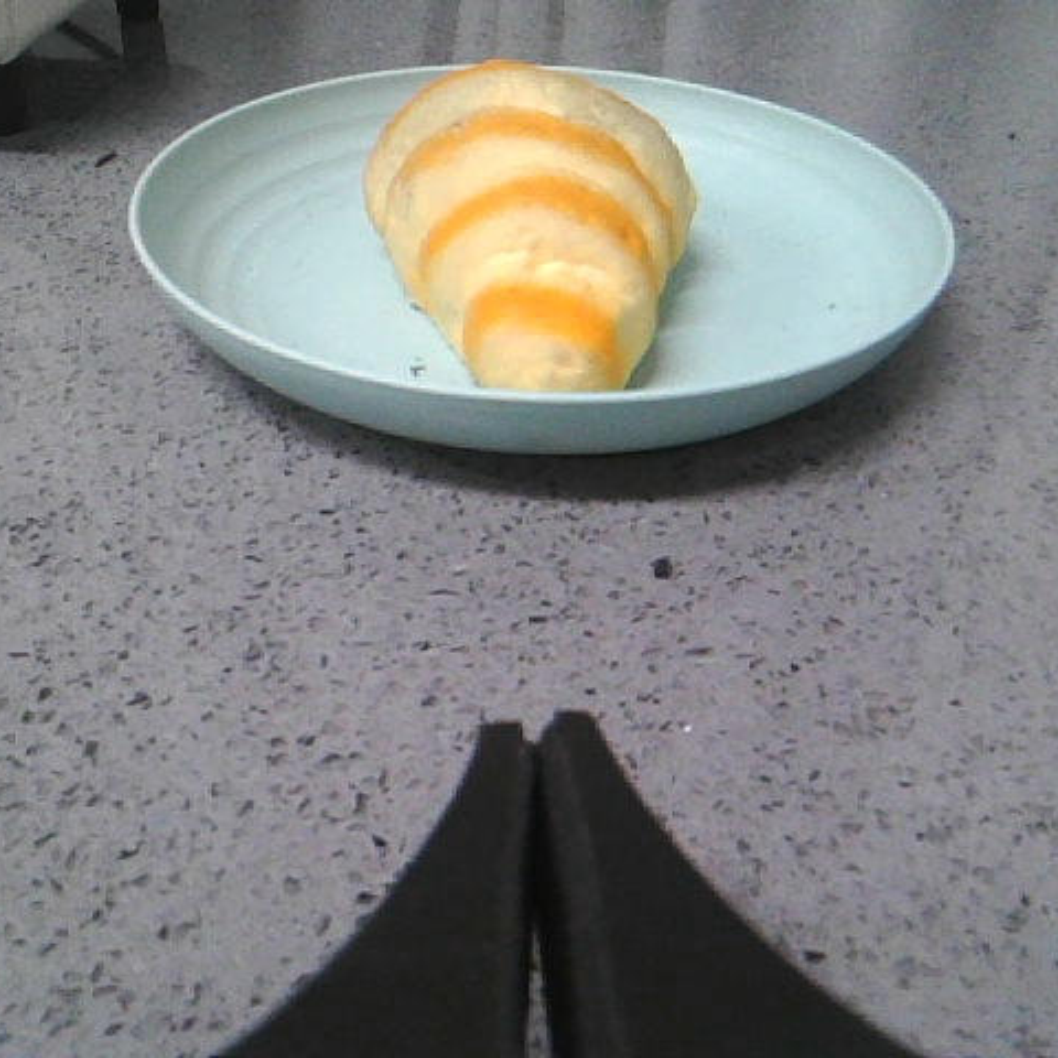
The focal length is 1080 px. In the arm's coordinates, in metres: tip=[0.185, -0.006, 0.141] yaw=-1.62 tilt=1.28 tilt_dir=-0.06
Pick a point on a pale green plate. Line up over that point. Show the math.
Pale green plate: pixel (816, 258)
Going straight down, the gripper lands at: (548, 984)
Error right in the picture: about 0.079 m
Error up in the picture: about 0.205 m
Picture right, in the arm's axes = (cos(yaw), sin(yaw)) = (cos(-1.62), sin(-1.62)) = (-0.049, -0.999)
Picture up, in the arm's axes = (-sin(yaw), cos(yaw)) = (0.999, -0.049)
Move = error right * picture right + error up * picture up = 0.079 * (-0.049, -0.999) + 0.205 * (0.999, -0.049) = (0.201, -0.089) m
Goal = tip + move = (0.185, -0.006) + (0.201, -0.089) = (0.386, -0.095) m
Distance to move = sqrt(0.201^2 + (-0.089)^2) = 0.220 m
Already lined up (within 0.02 m)? 0.220 >= 0.02, so no
